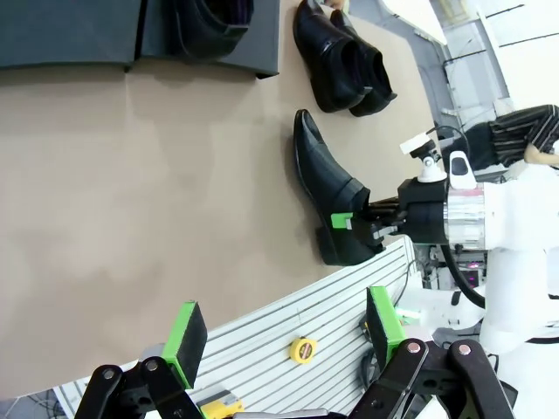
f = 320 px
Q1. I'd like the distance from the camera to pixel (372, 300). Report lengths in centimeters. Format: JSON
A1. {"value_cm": 13.6}

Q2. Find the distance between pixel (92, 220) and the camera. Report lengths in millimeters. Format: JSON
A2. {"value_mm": 337}

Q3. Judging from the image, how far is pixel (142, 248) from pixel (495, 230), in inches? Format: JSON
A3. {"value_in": 17.6}

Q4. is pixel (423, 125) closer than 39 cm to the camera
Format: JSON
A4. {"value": false}

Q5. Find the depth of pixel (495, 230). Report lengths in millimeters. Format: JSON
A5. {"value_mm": 336}

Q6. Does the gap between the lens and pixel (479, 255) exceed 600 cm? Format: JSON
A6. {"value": false}

